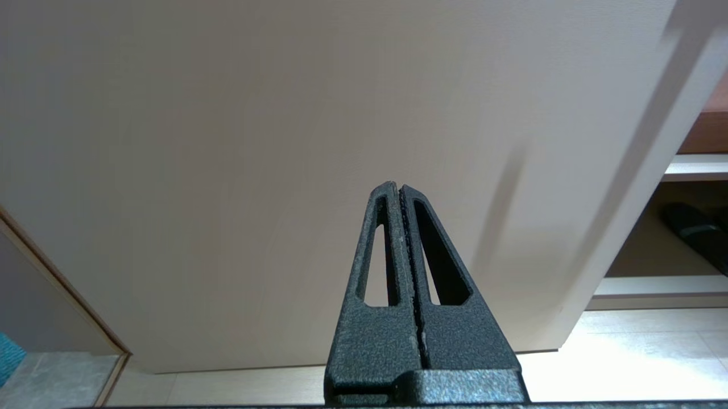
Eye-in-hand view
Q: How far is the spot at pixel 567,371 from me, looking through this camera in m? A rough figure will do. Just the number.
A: 0.81
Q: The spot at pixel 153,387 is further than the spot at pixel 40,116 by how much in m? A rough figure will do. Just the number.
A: 0.40
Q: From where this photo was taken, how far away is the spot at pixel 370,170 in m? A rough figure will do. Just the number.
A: 0.50
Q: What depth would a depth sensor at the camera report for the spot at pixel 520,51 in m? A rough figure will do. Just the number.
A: 0.40
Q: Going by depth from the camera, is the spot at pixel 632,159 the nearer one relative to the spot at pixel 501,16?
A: No.
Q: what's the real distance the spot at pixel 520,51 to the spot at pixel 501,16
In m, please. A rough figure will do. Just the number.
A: 0.05
